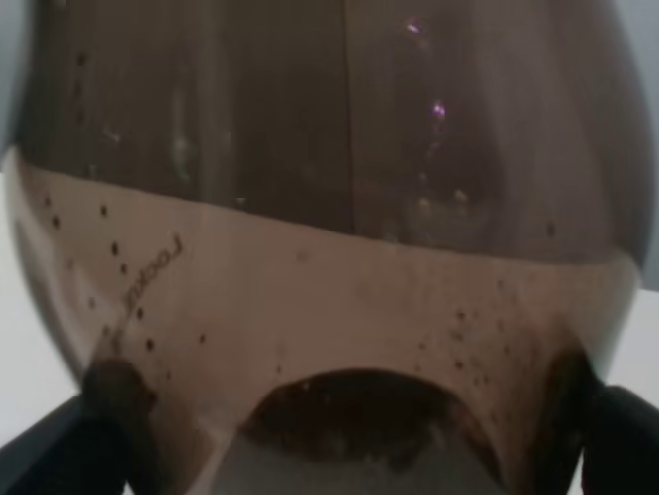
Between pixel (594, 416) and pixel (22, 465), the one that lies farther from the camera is pixel (594, 416).
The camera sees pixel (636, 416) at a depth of 10.2 cm.
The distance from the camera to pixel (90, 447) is 10.5 cm.
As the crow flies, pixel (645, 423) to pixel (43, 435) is 9.4 cm.
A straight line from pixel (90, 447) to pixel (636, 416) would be 9.0 cm long.
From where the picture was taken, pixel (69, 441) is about 9.9 cm away.
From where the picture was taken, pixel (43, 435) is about 9.7 cm away.
